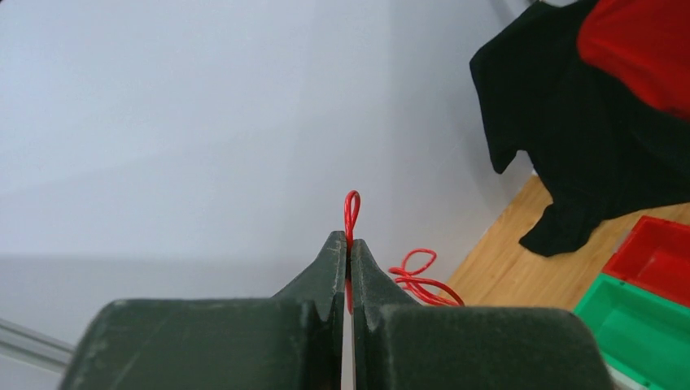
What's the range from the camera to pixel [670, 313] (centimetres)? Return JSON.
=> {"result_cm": 48}
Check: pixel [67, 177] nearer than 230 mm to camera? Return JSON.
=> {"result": false}
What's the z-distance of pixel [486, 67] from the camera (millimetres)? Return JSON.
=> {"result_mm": 575}
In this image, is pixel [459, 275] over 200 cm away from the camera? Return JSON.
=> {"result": false}
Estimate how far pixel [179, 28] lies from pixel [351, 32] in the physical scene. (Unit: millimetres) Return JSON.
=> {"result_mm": 284}
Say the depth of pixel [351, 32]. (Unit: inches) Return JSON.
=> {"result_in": 25}
